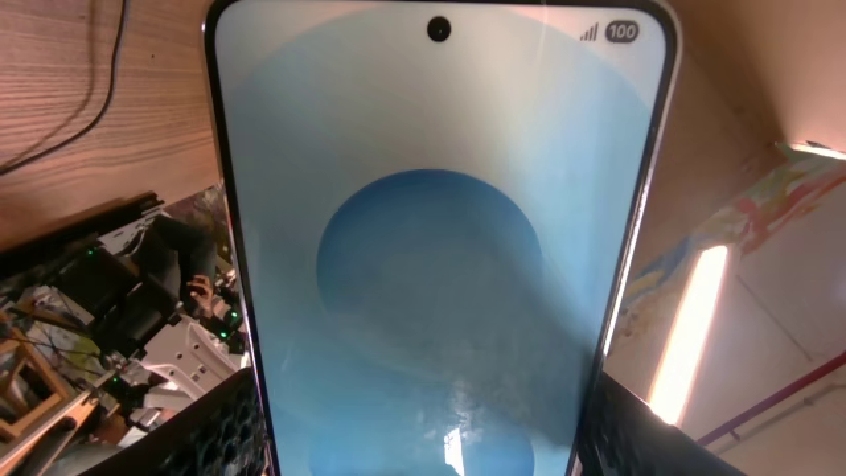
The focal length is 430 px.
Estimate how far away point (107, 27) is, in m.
0.303
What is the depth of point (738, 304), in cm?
227.5
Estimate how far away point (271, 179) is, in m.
0.072
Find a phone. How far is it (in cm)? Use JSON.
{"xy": [439, 126], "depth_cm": 6.8}
